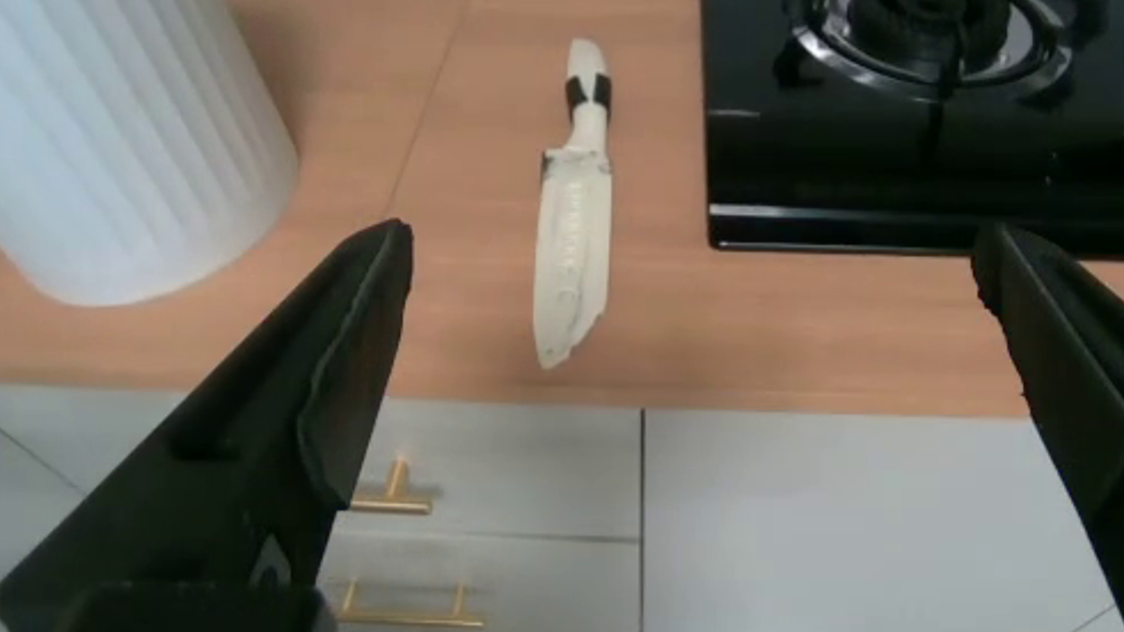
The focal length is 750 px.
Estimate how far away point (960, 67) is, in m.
0.52
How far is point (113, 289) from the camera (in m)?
0.39
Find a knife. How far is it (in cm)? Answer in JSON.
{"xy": [571, 259], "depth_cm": 39.8}
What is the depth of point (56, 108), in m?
0.33
